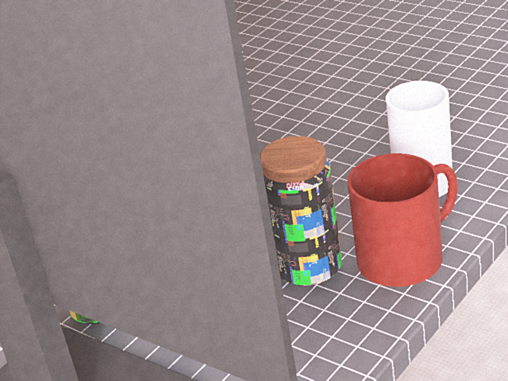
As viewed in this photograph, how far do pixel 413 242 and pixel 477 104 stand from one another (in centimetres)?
35.0

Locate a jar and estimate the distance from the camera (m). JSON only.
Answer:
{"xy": [302, 209], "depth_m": 1.043}

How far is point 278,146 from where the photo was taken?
1060 millimetres

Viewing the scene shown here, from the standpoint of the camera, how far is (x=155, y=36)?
2.112 ft

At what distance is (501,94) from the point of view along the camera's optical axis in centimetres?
135.4

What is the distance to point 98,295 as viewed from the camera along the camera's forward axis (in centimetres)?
84.4

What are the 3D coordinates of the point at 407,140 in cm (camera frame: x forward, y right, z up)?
(115.5, 16.2, 5.3)

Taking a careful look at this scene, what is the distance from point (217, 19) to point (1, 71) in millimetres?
214

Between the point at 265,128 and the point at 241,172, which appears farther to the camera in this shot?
the point at 265,128

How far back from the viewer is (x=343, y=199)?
3.993 ft

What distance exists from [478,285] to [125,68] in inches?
73.95

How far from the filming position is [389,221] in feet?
3.40

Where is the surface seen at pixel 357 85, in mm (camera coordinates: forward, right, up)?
(1423, 134, 136)

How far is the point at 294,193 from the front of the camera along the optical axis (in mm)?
1032

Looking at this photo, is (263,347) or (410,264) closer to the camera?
(263,347)

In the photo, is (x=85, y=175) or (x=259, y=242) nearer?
(x=259, y=242)

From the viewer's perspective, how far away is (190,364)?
1032 millimetres

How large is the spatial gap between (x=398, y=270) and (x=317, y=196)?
4.37 inches
